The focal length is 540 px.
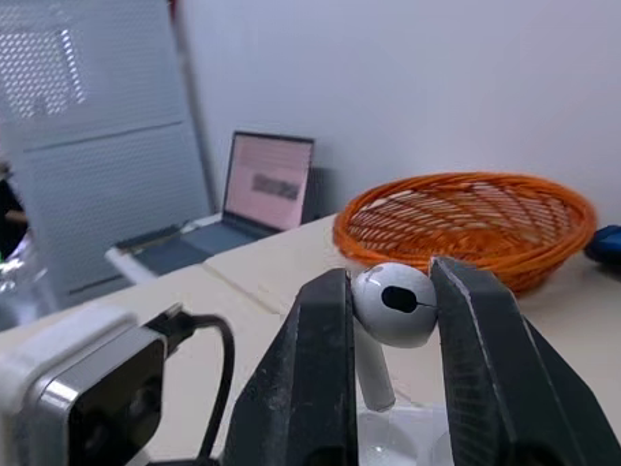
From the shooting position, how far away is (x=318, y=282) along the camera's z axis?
0.088 m

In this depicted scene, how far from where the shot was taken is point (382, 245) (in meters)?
0.687

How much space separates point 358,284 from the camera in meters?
0.100

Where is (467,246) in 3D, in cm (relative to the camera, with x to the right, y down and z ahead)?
(19.8, 1.7, 66.0)

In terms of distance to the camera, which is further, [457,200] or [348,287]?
[457,200]

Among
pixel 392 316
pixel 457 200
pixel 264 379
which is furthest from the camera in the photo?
pixel 457 200

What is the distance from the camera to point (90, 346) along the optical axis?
180 millimetres

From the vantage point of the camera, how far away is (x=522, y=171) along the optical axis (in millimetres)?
719

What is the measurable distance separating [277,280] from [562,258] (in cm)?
32.8

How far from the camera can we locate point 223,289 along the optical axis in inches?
25.95

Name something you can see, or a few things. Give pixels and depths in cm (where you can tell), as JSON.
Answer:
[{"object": "white earbud", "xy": [392, 305], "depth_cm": 9.6}, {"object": "open case", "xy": [412, 447]}]

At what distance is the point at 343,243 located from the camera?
590 mm

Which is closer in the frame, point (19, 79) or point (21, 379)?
point (21, 379)

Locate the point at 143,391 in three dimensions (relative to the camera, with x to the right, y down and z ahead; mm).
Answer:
(-57, 55, 188)

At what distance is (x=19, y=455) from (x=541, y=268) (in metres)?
0.463

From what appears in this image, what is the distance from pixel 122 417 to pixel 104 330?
3.0 cm

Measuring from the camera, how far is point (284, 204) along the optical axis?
1100 mm

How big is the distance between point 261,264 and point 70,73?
923mm
